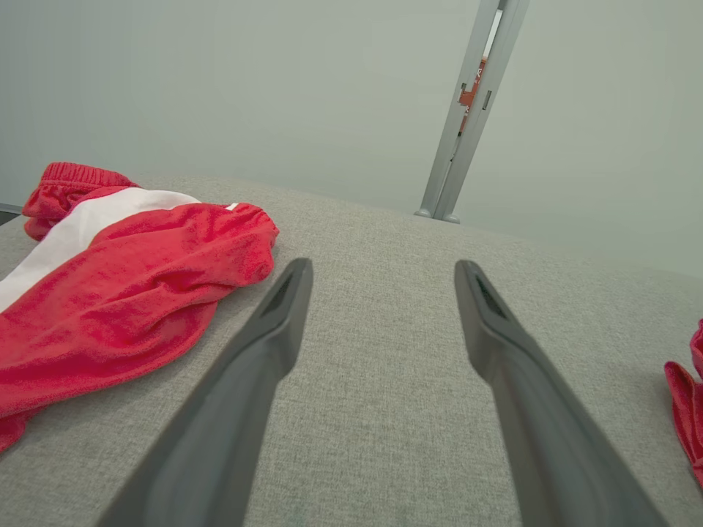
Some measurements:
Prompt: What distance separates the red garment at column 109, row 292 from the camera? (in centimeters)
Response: 20.4 centimeters

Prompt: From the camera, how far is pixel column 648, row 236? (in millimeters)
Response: 757 millimeters

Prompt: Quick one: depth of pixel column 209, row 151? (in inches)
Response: 28.7 inches

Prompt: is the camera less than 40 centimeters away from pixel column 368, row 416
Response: yes

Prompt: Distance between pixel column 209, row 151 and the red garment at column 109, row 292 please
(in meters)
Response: 0.597 meters

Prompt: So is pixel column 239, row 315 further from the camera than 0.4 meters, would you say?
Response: no

